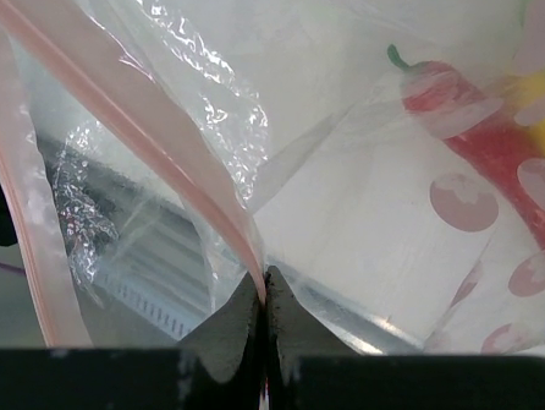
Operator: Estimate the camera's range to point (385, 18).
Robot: about 334 millimeters
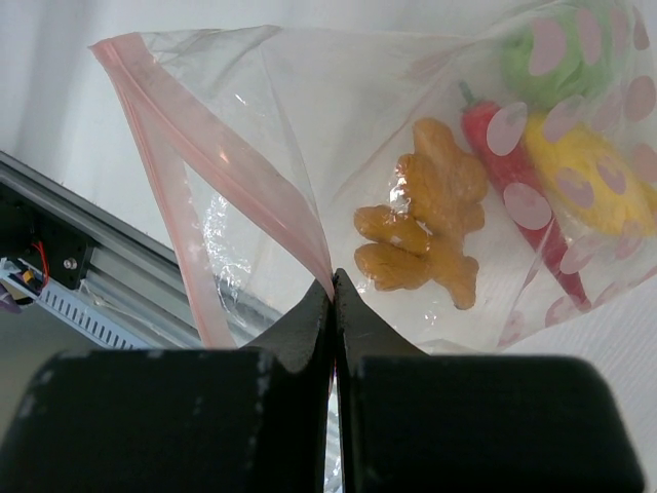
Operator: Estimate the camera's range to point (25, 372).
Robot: about 505 millimeters
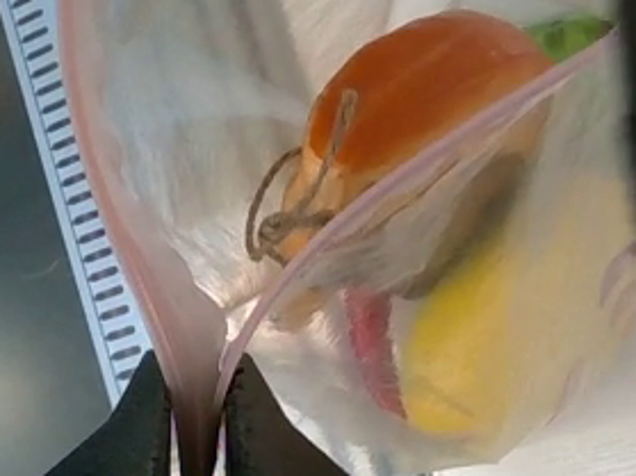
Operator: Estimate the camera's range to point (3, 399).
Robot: about 505 millimeters
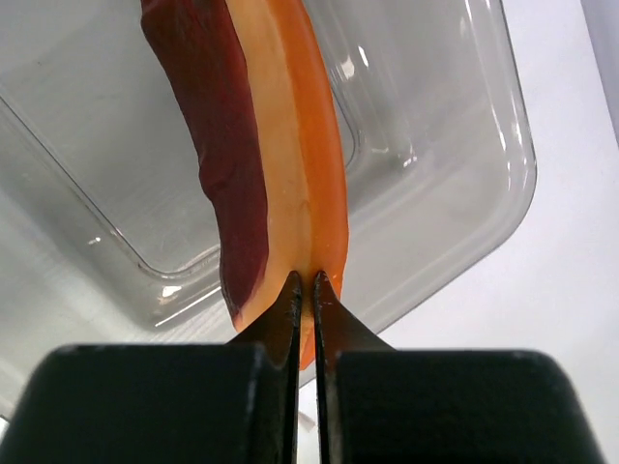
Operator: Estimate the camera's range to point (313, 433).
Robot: about 64 millimeters
